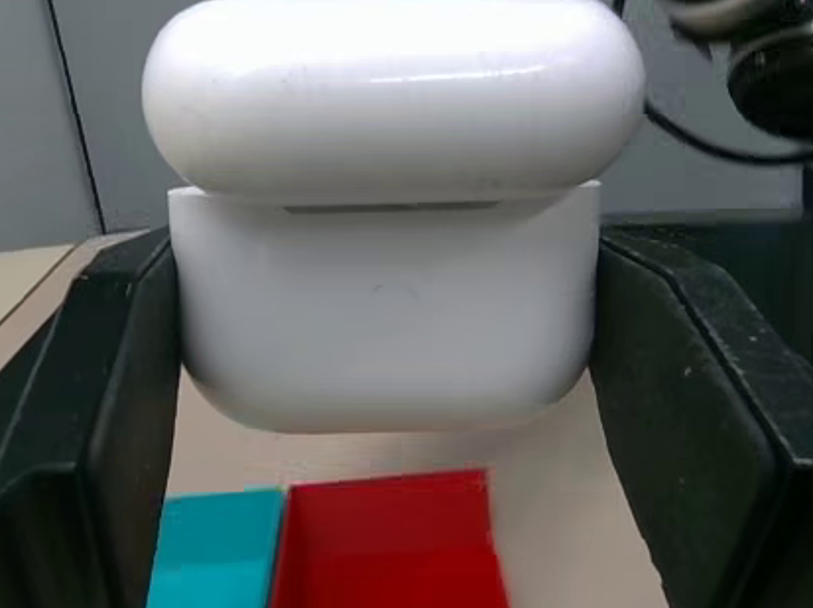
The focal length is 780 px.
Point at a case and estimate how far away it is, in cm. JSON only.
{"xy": [392, 219], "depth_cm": 8.4}
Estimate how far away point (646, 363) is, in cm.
7.8
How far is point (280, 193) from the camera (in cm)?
8.0
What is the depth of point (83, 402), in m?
0.063
